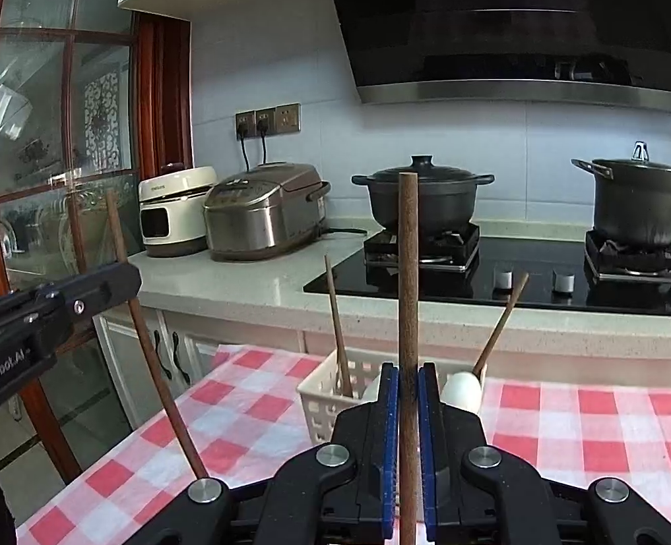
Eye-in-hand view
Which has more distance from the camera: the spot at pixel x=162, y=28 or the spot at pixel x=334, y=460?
the spot at pixel x=162, y=28

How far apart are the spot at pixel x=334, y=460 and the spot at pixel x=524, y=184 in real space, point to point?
107.3 cm

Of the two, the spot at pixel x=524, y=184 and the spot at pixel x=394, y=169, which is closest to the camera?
the spot at pixel x=394, y=169

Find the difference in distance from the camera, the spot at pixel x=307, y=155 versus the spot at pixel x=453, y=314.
66.0 cm

